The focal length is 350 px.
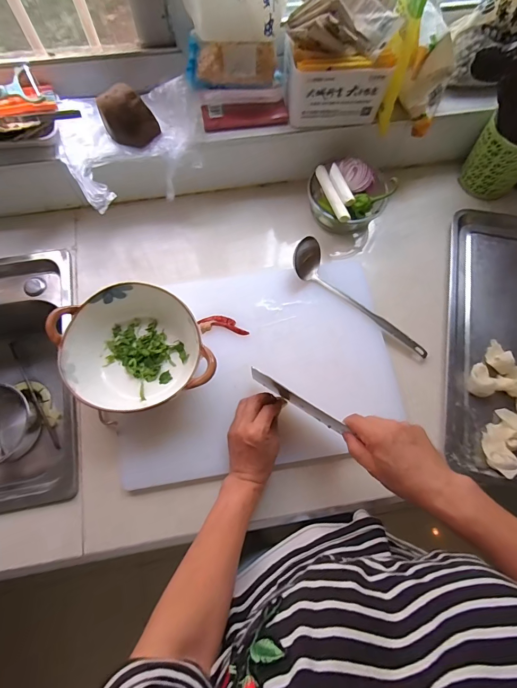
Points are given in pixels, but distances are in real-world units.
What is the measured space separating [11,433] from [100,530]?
33.7 centimetres

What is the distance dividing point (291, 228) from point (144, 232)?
0.281m

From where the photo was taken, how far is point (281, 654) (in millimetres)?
198

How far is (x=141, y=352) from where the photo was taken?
0.546 meters

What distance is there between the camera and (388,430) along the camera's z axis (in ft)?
1.276

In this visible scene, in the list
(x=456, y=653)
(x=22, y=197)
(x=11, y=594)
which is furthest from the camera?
(x=11, y=594)

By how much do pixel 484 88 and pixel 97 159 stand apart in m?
0.673

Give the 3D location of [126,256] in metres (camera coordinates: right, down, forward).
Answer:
(-0.248, -0.164, 0.661)

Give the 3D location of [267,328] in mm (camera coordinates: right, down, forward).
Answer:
(16, -26, 589)

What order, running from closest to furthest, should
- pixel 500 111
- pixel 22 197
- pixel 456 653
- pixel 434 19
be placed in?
pixel 456 653
pixel 434 19
pixel 500 111
pixel 22 197

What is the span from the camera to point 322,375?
0.575 metres

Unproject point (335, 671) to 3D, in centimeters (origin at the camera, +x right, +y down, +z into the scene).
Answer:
(4.2, 17.9, 19.2)

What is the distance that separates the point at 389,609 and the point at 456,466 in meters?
0.362

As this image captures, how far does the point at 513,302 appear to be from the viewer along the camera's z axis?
0.632 m

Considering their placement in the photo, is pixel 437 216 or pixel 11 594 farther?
pixel 11 594

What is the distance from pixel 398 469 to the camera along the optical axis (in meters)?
0.372

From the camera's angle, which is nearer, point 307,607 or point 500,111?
point 307,607

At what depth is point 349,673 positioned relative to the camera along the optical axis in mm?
192

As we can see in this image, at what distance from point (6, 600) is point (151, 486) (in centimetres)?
127.2

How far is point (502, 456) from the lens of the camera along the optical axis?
53.0cm

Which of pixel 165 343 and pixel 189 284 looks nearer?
pixel 165 343

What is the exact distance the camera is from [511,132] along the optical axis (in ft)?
1.997

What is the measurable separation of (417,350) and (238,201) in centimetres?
43.5
